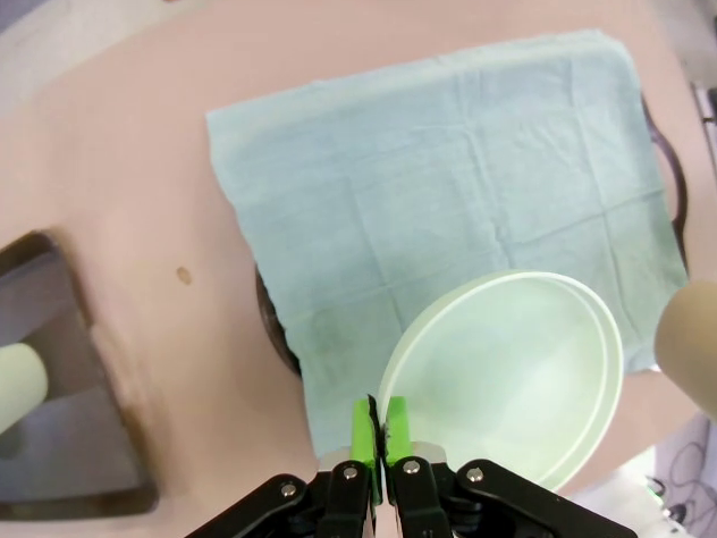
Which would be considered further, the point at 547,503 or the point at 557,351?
the point at 557,351

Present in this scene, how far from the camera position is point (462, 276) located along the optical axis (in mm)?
331

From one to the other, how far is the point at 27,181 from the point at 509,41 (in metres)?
0.47

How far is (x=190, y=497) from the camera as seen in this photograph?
330 mm

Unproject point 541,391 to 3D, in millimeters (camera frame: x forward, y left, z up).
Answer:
(169, -83, -55)

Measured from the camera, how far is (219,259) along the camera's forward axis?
0.32 meters

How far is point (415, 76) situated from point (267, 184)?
15.4 cm

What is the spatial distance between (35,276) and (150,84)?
194 millimetres

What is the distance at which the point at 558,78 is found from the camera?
35.0cm

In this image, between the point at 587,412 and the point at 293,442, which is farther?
the point at 293,442

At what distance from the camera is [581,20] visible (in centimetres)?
36.7

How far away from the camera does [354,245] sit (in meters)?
0.32

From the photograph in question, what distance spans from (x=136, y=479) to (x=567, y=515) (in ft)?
1.25

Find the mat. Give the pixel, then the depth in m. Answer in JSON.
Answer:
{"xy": [449, 190], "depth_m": 0.335}

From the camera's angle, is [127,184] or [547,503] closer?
[547,503]

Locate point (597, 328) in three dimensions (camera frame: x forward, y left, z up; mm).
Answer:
(165, -109, -26)

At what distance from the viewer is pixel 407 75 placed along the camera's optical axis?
319 millimetres

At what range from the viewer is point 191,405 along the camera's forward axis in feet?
1.06
